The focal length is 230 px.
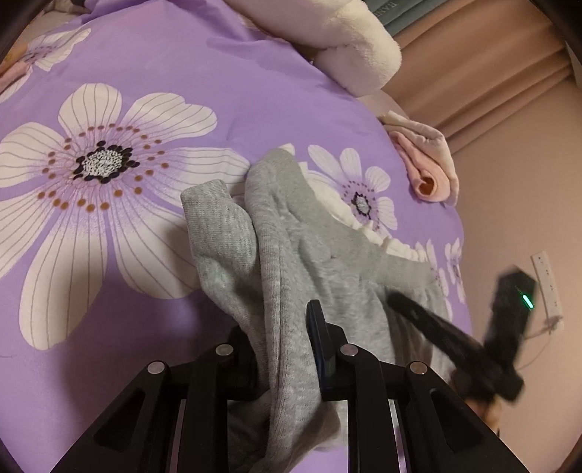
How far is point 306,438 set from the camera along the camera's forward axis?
0.212 ft

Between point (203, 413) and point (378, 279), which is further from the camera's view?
point (378, 279)

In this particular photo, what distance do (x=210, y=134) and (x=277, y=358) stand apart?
22.8 centimetres

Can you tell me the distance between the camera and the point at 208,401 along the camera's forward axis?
51mm

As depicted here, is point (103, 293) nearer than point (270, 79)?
Yes

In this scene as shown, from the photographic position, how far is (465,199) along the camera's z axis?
3.745 feet

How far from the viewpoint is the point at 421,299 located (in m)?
0.315

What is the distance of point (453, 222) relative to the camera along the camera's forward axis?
0.656 m

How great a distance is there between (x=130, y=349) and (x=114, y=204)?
103 mm

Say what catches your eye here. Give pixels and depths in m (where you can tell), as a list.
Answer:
- white plush blanket (346, 41)
- purple flowered bedspread (142, 86): 0.185 m
- grey knit garment (298, 235)
- wall socket (547, 283)
- rolled pink cloth (428, 168): 0.467 m

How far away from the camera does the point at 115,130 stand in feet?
0.496

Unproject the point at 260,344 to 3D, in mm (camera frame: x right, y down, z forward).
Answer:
(-12, 43, 85)

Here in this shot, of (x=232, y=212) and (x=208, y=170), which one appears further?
(x=208, y=170)

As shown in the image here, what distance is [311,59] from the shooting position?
356 mm

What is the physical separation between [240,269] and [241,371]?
49mm

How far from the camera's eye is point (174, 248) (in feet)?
0.492

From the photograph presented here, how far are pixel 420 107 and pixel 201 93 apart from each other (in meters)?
1.330

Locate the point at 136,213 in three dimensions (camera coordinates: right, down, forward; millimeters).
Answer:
(-113, -18, 141)
